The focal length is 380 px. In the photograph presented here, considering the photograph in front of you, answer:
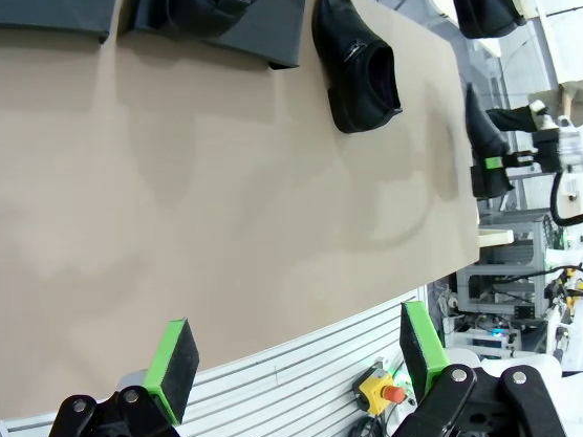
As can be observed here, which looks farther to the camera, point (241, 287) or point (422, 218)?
point (422, 218)

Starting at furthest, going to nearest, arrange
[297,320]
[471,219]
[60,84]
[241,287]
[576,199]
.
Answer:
[576,199], [471,219], [297,320], [241,287], [60,84]

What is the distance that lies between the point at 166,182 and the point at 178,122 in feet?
0.239

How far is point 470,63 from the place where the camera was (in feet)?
10.803

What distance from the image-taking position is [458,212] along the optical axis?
862 millimetres

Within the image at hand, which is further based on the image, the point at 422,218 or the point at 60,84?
the point at 422,218

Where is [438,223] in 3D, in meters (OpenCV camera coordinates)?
(0.323, 0.012, 0.794)

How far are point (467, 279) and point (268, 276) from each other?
248.9 centimetres

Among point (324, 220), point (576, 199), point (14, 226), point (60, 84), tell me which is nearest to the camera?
point (14, 226)

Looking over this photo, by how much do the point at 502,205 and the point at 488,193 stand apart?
114.12 inches

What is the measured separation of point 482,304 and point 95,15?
113.24 inches

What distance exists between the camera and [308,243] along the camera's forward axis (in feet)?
1.776

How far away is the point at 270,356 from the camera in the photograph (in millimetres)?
652

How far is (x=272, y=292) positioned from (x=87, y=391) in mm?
263

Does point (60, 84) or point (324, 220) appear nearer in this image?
point (60, 84)

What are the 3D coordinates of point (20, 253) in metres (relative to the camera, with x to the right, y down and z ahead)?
(-0.259, 0.034, 0.300)

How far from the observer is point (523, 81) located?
3339 millimetres

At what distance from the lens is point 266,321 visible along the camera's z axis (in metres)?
0.488

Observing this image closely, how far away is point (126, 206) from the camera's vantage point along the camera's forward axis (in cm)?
37.6

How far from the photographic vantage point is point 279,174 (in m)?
0.512

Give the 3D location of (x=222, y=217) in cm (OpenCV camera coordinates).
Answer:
(-8.2, -0.1, 45.3)

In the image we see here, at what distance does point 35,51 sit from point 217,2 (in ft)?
0.680

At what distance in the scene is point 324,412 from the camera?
0.734 metres
